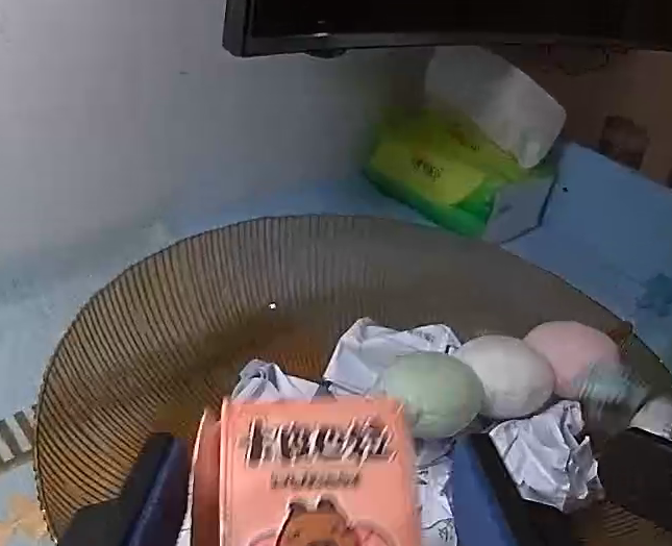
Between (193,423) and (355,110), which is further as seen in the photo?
(355,110)

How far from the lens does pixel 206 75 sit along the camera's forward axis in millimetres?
394

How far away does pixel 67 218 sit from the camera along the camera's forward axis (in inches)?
14.35

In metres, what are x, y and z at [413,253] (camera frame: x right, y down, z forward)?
(0.041, -0.010, 0.343)

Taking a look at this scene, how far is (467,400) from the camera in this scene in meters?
0.244

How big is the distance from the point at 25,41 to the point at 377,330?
0.237m

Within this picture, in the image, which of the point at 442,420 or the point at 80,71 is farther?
the point at 80,71

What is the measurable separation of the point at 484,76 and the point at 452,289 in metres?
0.222

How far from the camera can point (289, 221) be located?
12.82 inches

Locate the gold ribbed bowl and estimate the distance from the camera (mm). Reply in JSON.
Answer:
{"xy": [155, 349], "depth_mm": 273}

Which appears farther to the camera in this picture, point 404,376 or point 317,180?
point 317,180

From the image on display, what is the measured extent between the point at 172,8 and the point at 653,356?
12.73 inches

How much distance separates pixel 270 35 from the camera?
280 millimetres

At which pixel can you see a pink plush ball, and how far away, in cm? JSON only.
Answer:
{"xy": [571, 353], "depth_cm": 26.5}

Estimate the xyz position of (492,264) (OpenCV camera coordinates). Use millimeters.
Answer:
(83, -5, 333)

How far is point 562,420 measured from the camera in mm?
246

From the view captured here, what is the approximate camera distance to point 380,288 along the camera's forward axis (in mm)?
343

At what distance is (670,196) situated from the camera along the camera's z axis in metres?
0.464

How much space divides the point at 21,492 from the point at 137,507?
19.4cm
